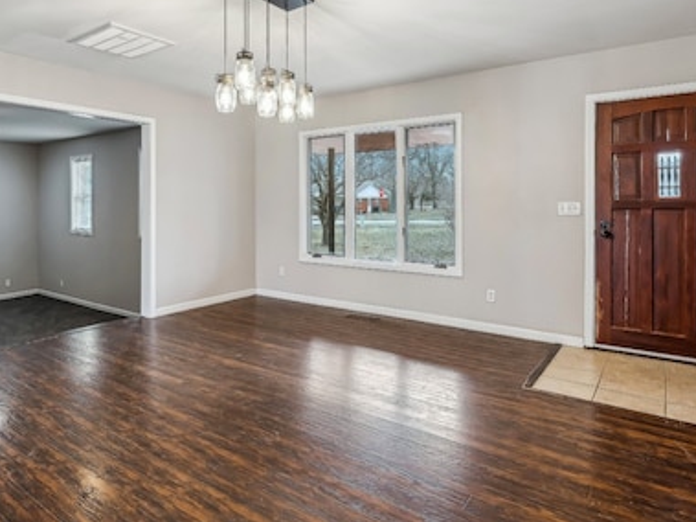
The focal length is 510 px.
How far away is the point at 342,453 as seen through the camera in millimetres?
2818

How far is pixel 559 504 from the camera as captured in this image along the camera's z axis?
2.50m

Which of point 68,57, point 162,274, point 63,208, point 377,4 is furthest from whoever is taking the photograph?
point 63,208

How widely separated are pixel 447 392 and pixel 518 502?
1304mm

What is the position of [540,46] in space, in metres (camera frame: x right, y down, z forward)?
(1.59, -1.83, 4.52)

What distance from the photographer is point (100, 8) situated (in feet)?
10.1

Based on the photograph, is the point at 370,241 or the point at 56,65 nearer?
the point at 56,65

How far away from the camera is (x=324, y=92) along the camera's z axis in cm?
598

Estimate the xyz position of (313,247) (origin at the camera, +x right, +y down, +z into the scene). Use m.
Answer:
(-0.49, -0.20, 6.59)

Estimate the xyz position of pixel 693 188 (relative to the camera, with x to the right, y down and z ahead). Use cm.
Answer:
(269, -62, 459)

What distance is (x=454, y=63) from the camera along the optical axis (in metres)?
4.92

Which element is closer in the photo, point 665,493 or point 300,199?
point 665,493

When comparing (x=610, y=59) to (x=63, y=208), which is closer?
(x=610, y=59)

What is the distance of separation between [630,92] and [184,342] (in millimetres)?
4454

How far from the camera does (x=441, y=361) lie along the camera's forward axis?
4477mm

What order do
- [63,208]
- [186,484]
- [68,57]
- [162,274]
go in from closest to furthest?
[186,484]
[68,57]
[162,274]
[63,208]

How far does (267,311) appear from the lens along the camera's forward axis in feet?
19.9

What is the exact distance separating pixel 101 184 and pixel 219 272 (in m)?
2.26

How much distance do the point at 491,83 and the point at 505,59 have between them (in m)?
0.37

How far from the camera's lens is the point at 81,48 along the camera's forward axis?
391 centimetres

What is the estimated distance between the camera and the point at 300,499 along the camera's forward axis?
2369 mm

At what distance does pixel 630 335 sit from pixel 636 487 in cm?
253

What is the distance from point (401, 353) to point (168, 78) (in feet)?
11.6
